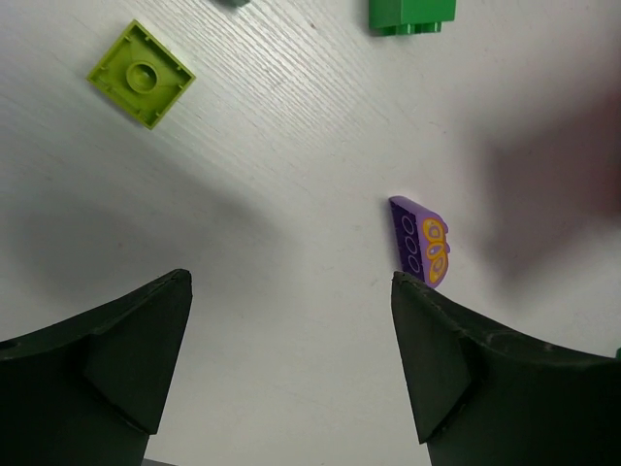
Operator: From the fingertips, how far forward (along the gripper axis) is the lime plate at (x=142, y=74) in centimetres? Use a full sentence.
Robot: Depth-wise, along the approach, the lime plate lies in front of the fingers by 7.9 cm.
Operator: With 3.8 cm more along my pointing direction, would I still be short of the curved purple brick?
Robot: yes
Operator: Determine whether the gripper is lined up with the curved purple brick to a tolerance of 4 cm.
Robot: no
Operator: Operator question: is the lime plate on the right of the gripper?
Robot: no
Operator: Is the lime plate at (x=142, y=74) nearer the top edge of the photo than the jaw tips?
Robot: Yes.
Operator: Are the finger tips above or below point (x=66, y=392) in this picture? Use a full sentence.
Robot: The finger tips appear above point (x=66, y=392) in the picture.
